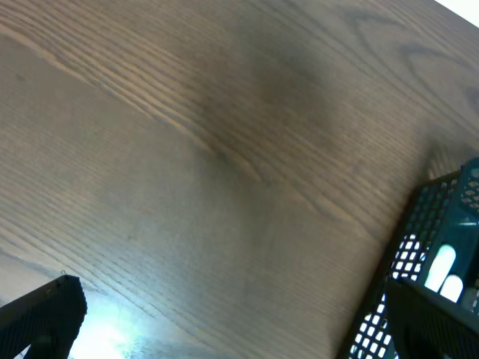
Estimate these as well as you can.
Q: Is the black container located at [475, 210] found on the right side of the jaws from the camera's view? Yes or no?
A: yes
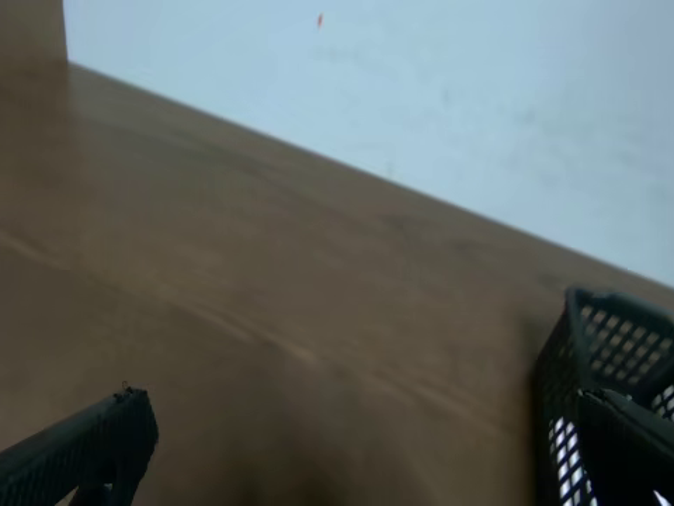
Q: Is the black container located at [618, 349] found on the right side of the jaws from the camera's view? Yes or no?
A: yes
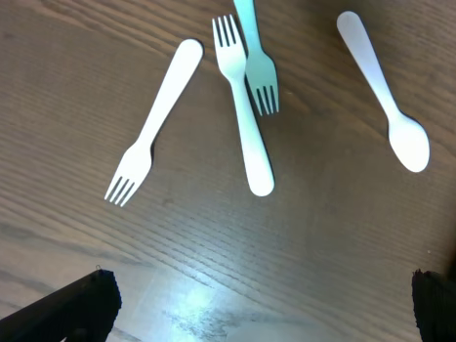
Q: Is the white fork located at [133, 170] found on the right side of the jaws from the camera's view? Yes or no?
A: no
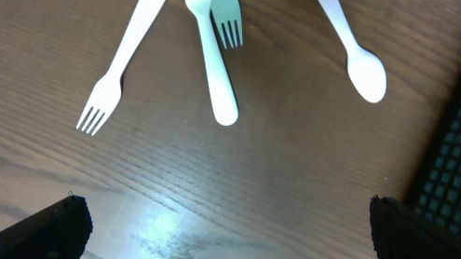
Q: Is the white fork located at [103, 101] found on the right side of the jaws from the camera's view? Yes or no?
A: no
